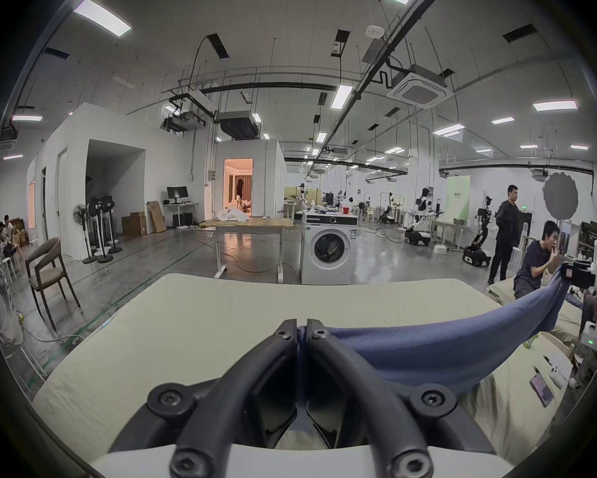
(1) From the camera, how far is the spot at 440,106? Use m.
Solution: 4.472
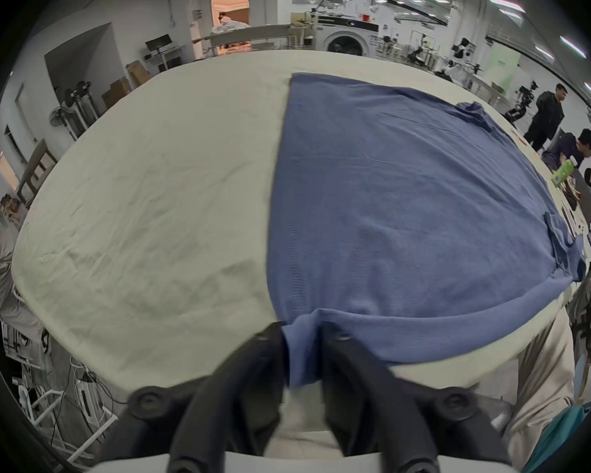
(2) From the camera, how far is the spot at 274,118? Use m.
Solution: 0.225
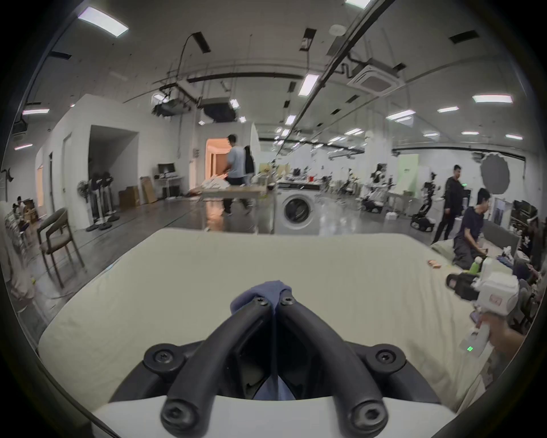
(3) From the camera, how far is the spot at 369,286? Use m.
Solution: 0.553
